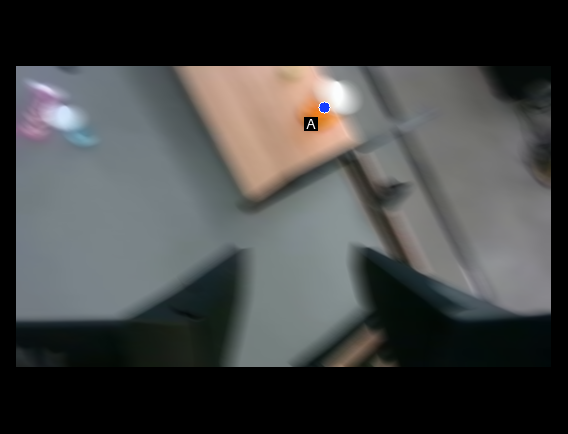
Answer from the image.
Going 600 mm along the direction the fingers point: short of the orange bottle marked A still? No
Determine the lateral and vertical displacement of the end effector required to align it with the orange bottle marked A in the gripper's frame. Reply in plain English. 43 mm to the right and 62 mm up, then it's aligned.
